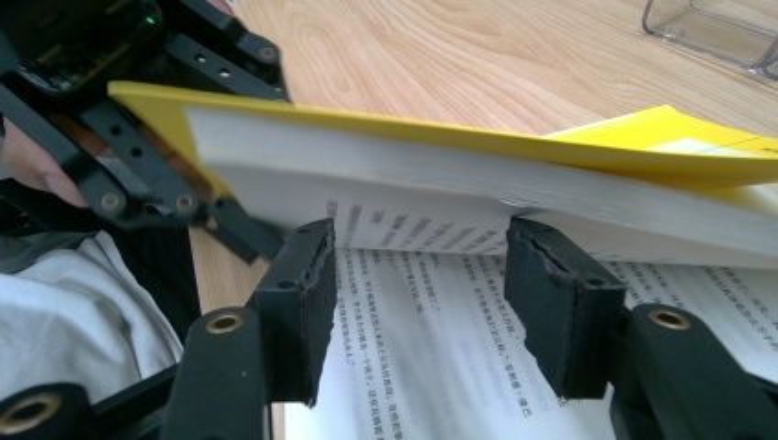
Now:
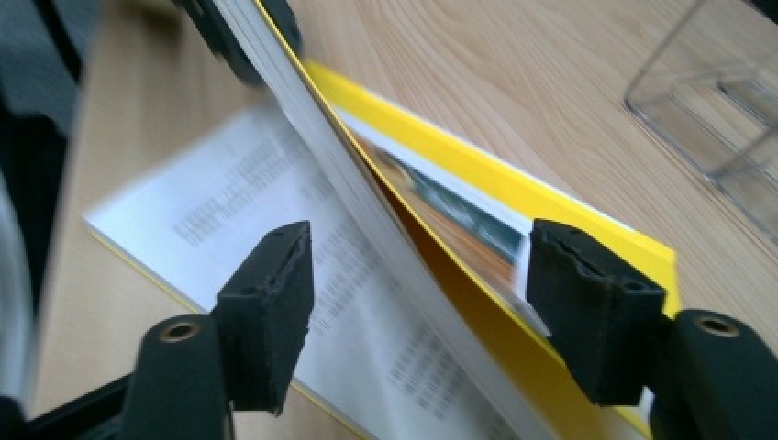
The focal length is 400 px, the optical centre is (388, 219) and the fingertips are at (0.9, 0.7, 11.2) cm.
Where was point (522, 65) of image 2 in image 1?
[532, 29]
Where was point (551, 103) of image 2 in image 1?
[570, 53]
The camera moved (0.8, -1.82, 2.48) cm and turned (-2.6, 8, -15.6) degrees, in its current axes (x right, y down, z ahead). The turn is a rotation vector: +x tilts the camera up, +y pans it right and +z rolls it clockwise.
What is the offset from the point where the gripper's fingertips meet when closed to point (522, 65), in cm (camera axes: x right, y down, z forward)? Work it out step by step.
Same point in image 1: (532, 29)
Lens distortion: small
With the camera's turn undone = (532, 29) rotated by (2.6, -8, 15.6) degrees = (521, 54)
Shift in y = 54 - 65 = -11 px
Pixels from centre = 54 - 219 = -165 px
Depth = (focal length · move down - pixels from centre · move ahead) / shift = (400 · (-1.82) - (-165) · 2.48) / (-11) = (-728 - (-409.2)) / (-11) = -318.8 / (-11) = 29.0 cm
Right of the camera ≈ 9.8 cm
Down from the camera ≈ -11.3 cm
From the fingertips = (right, down, depth) - fingertips = (9.8, -11.3, 29.0) - (0.9, 0.7, 11.2) = (8.9, -12.0, 17.8) cm
Between the fingers? no
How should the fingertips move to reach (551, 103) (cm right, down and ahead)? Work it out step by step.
Same point in image 1: (570, 53)
Lens distortion: small
With the camera's turn undone = (570, 53) rotated by (2.6, -8, 15.6) degrees = (547, 88)
Shift in y = 88 - 103 = -15 px
Pixels from centre = 88 - 219 = -131 px
Depth = (focal length · move down - pixels from centre · move ahead) / shift = (400 · (-1.82) - (-131) · 2.48) / (-15) = (-728 - (-324.88)) / (-15) = -403.12 / (-15) = 26.9 cm
Right of the camera = (x - centre x) · depth / focal length = (551 - 388) · 26.9 / 400 = 11.0 cm
Down from the camera = (y - centre y) · depth / focal length = (103 - 219) · 26.9 / 400 = -7.8 cm
From the fingertips = (right, down, depth) - fingertips = (11.0, -7.8, 26.9) - (0.9, 0.7, 11.2) = (10.1, -8.5, 15.7) cm
Between the fingers? no
